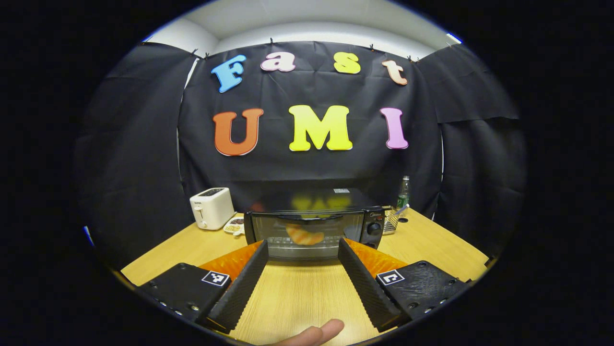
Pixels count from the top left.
Pixel (273, 161) appears at a camera distance of 29 inches.
The direct distance between pixel (404, 91) and pixel (295, 161) works out to 36 inches.
Looking through the camera, pixel (295, 161) is about 29 inches away.
Pixel (404, 91) is at a depth of 28 inches.
Depth-wise, of pixel (373, 150) and pixel (353, 208), the nearer is pixel (353, 208).
From the lens, pixel (273, 152) is about 29 inches away.
The camera's distance to pixel (300, 158) comes out to 29 inches.
